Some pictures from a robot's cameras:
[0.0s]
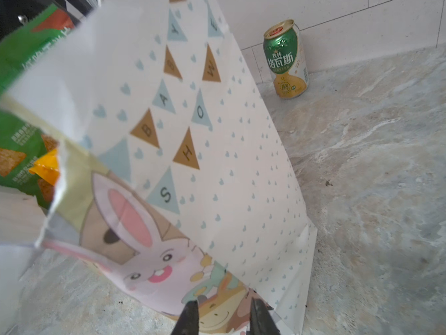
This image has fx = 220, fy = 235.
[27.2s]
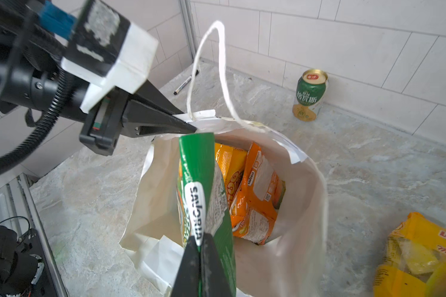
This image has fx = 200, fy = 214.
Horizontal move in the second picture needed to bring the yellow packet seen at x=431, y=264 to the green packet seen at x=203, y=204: left.
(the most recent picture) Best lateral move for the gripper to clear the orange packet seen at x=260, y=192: left.
